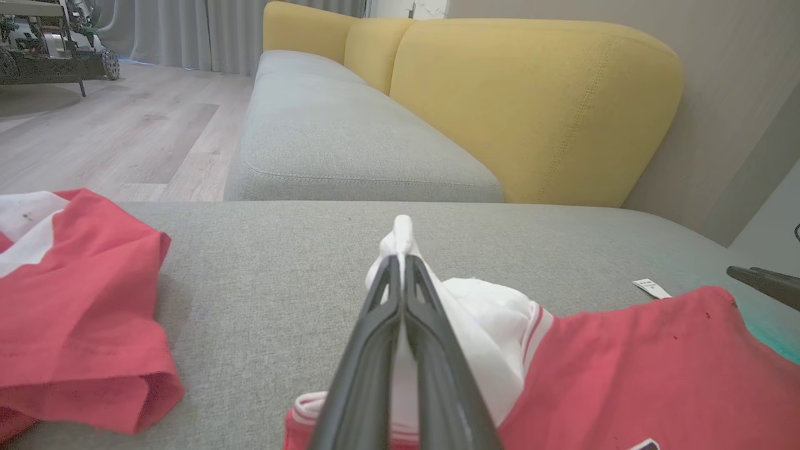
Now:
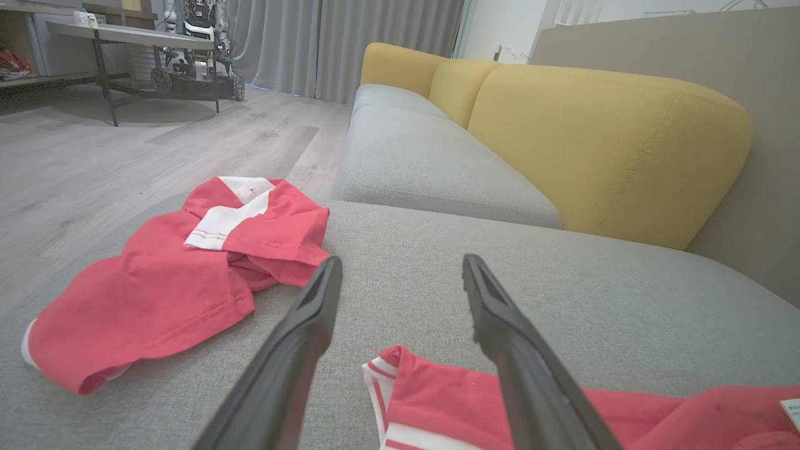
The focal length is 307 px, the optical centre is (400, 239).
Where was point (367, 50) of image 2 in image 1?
[266, 11]
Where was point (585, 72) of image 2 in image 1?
[510, 21]
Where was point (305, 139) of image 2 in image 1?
[202, 120]
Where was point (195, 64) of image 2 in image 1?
[45, 37]
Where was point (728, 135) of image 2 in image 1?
[663, 82]
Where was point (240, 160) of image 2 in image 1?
[116, 154]
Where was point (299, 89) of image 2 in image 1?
[191, 62]
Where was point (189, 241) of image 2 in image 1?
out of view
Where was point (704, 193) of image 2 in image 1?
[640, 146]
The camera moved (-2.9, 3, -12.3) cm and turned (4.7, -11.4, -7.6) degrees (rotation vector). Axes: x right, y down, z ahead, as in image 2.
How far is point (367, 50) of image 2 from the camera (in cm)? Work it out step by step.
In image 1: (266, 11)
Lens distortion: small
Without the rotation = (266, 11) rotated by (-4.7, 11.4, 7.6) degrees = (364, 48)
Disparity in x = 364 − 367 = -3 px, too small to triangulate
Depth ≈ 263.3 cm
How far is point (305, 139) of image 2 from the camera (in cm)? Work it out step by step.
In image 1: (202, 120)
Lens distortion: small
Without the rotation = (202, 120) rotated by (-4.7, 11.4, 7.6) degrees = (297, 139)
Disparity in x = 297 − 305 = -8 px, too small to triangulate
Depth ≈ 198.8 cm
